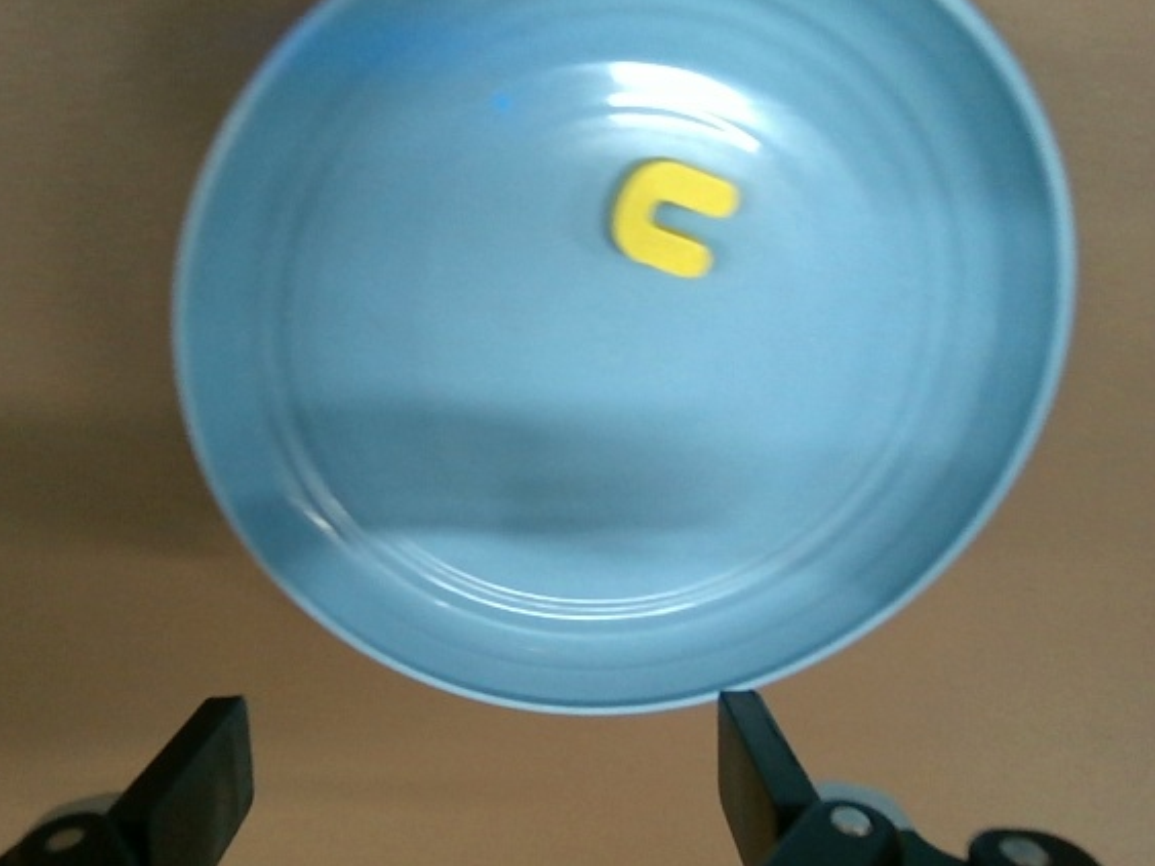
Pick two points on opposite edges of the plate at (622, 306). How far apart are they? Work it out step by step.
Physical span ≈ 19.0 cm
Opposite edges: (175, 316), (1069, 316)
Span in pixels = 1069 − 175 = 894 px
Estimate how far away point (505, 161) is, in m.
0.173
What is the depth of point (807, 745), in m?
0.267
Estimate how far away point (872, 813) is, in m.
0.103
